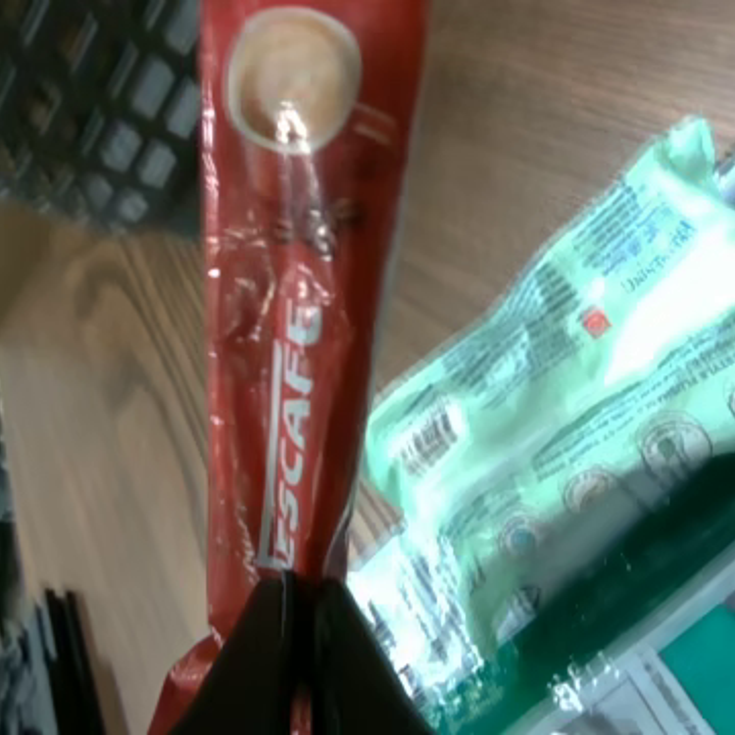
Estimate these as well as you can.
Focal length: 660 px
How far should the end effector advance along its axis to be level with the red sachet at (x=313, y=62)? It's 1.8 centimeters.
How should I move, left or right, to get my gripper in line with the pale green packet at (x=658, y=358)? Pretty sure it's right.
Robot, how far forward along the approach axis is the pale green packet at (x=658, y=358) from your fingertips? About 6.0 centimeters along the axis.
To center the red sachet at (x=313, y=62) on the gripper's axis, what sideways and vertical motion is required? You'd move 0.1 centimeters right and 7.1 centimeters up.
